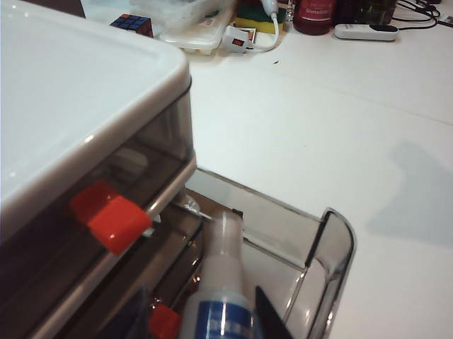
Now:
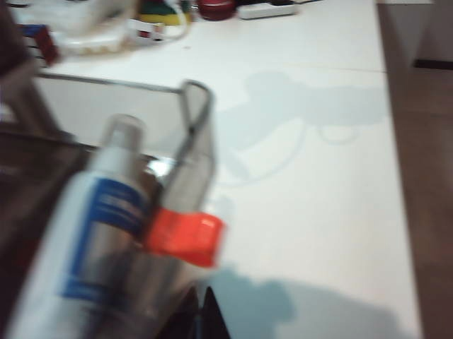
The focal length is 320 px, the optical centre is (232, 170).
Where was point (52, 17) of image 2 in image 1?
[157, 12]
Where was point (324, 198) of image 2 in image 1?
[397, 271]
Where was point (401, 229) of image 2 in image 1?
out of view
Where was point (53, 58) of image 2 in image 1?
hidden
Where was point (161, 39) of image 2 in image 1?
[253, 48]
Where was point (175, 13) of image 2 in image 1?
[271, 22]
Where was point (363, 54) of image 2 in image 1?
out of view
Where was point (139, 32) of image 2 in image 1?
[233, 40]
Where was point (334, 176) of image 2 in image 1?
[410, 249]
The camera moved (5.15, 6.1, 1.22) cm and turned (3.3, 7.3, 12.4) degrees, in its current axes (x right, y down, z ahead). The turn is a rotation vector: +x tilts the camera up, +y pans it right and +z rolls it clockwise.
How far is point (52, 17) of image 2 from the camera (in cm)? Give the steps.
Same point in image 1: (157, 12)
Lens distortion: small
Corrected for the turn = (157, 12) rotated by (-3.3, -7.3, -12.4) degrees = (84, 52)
Disparity in y = 52 - 17 = 35 px
Pixels from centre = 52 - 170 = -118 px
Depth = (focal length * move down - pixels from centre * move ahead) / disparity = (320 * 6.1 - (-118) * 1.22) / 35 = (1952 - (-143.96)) / 35 = 2095.96 / 35 = 59.9 cm
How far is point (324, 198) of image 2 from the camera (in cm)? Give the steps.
Same point in image 1: (397, 271)
Lens distortion: small
Corrected for the turn = (397, 271) rotated by (-3.3, -7.3, -12.4) degrees = (369, 253)
Disparity in y = 253 - 198 = 55 px
Pixels from centre = 253 - 170 = 83 px
Depth = (focal length * move down - pixels from centre * move ahead) / disparity = (320 * 6.1 - 83 * 1.22) / 55 = (1952 - 101.26) / 55 = 1850.74 / 55 = 33.6 cm
